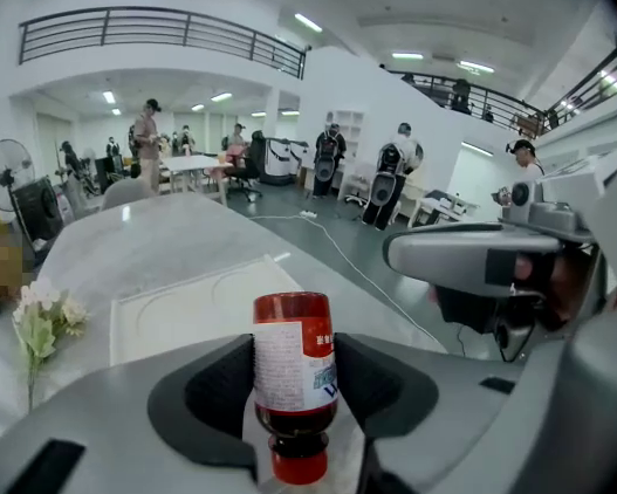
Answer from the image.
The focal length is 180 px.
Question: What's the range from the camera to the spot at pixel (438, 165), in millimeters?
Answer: 2874

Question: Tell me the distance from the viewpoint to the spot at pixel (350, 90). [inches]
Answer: 125.2

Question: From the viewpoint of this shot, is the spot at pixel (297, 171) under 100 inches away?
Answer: no

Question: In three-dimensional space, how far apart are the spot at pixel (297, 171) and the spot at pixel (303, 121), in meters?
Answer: 1.457

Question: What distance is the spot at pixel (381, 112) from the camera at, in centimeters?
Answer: 306.2

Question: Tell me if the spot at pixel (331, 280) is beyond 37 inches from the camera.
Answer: no

